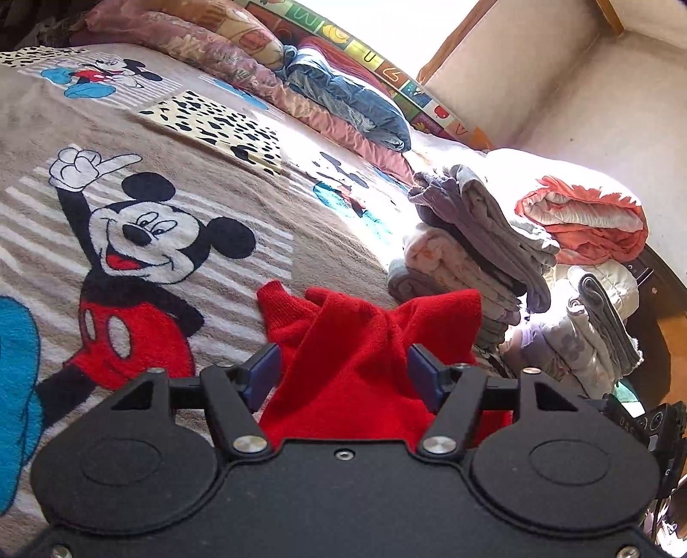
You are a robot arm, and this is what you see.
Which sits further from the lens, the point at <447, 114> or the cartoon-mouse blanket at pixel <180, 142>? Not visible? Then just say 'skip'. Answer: the point at <447, 114>
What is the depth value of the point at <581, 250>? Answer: 78.3 centimetres
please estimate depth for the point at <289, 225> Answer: 38.2 centimetres
